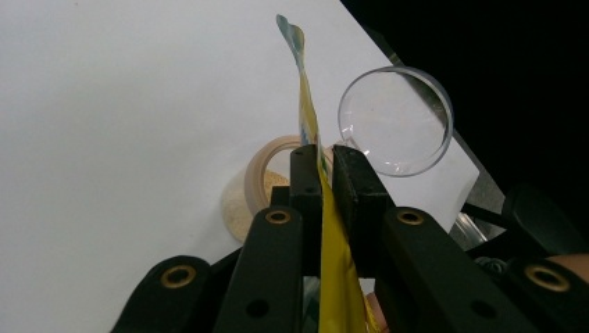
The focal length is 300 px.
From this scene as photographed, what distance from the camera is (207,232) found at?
27.2 cm

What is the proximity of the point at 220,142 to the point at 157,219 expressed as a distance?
0.094 metres

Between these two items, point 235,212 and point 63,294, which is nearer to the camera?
point 63,294

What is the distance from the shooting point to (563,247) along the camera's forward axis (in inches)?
15.08

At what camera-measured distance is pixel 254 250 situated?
0.063 m

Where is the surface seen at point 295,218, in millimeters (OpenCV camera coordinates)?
(1, 13, 74)

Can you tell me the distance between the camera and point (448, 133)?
189 millimetres

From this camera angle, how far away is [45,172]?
23.3 cm

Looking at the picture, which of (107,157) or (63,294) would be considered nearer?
(63,294)

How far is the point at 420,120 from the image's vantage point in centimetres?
19.9

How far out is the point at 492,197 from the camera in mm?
1478

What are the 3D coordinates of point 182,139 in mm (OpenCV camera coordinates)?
(-105, -25, 287)

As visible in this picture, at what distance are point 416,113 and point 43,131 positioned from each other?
28.6cm

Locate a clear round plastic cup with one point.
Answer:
[396,121]

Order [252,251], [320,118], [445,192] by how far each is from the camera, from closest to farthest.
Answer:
[252,251] → [320,118] → [445,192]

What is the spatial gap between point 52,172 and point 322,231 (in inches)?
9.86

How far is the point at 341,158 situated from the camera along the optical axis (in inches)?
3.91

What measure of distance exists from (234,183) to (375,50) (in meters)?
0.306
